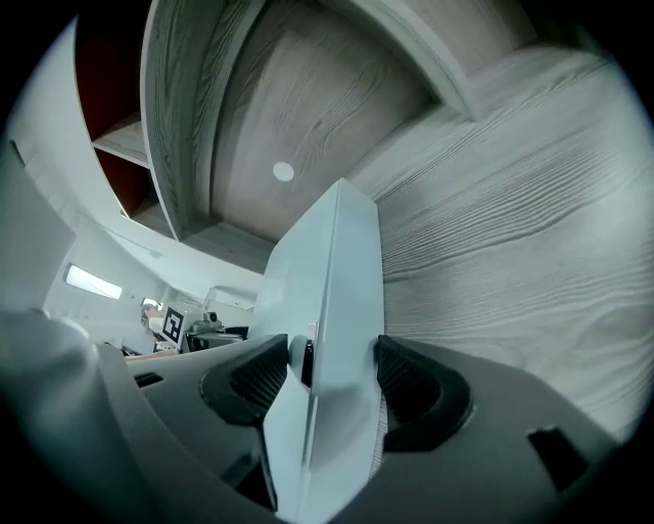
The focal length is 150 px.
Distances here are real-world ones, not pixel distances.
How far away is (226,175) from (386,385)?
0.479 m

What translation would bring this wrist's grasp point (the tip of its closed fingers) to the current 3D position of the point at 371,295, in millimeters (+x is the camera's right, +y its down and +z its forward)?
(39, -29, 2)

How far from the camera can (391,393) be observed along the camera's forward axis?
6.5 centimetres

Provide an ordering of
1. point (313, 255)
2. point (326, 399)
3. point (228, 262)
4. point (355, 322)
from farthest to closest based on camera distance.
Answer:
point (228, 262) → point (313, 255) → point (355, 322) → point (326, 399)

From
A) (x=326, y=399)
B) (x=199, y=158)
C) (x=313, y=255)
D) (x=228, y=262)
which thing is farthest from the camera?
(x=228, y=262)

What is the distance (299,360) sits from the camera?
0.088 meters

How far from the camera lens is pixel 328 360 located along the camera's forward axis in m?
0.077

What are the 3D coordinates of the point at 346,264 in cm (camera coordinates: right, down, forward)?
(1.4, 0.2, 10.6)

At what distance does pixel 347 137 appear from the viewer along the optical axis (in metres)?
0.234

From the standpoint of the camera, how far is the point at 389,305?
0.394 feet

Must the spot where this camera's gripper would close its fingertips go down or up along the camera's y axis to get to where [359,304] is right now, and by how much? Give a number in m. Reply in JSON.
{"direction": "up", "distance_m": 0.024}

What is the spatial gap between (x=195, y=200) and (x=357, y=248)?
533 millimetres

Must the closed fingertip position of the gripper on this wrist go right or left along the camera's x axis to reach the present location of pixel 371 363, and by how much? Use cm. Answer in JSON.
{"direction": "right", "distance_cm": 3.6}

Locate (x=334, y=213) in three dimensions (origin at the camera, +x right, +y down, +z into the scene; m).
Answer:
(0.006, -0.038, 0.118)

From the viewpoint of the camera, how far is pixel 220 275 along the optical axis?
3.842ft

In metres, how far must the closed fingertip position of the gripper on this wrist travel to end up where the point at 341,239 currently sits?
0.071

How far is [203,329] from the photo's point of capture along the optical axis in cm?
22.2

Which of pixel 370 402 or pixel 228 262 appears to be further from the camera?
pixel 228 262

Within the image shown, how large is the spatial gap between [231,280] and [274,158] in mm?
1292

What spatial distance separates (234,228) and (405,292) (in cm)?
57.5

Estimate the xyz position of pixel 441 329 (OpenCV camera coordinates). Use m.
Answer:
(0.073, 0.043, 0.081)

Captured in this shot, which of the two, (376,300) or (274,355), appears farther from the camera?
(376,300)

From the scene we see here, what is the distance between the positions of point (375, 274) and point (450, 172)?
11.7 cm

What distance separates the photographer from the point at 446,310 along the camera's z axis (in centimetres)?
8.3

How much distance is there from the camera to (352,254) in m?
0.111

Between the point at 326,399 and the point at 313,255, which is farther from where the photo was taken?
the point at 313,255

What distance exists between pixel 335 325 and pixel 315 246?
6.1 cm
